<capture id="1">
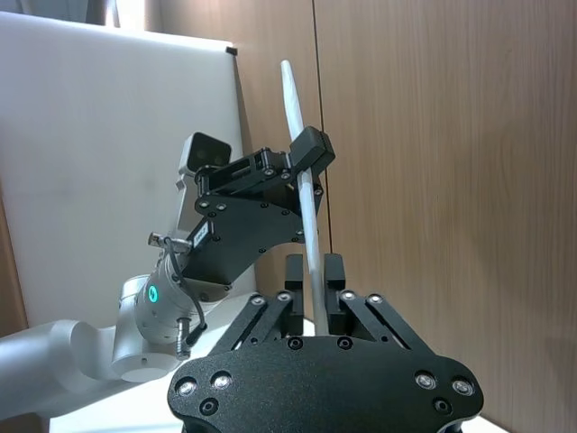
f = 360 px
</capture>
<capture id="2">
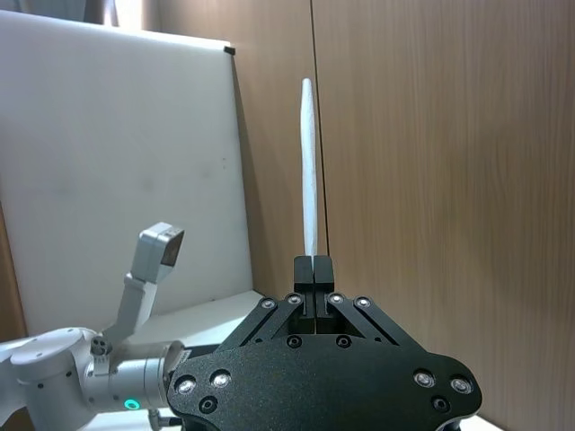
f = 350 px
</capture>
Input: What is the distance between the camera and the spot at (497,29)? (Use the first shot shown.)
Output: roughly 37.7cm
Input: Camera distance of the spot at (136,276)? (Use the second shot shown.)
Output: roughly 28.1cm
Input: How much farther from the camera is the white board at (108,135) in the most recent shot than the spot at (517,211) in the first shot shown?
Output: 35.9cm
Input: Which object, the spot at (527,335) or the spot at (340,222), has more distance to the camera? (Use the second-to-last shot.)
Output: the spot at (340,222)
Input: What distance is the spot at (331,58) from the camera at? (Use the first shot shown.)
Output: roughly 59.6cm
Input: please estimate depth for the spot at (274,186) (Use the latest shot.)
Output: roughly 82.0cm
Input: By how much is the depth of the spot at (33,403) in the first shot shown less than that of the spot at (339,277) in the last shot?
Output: 36.3cm
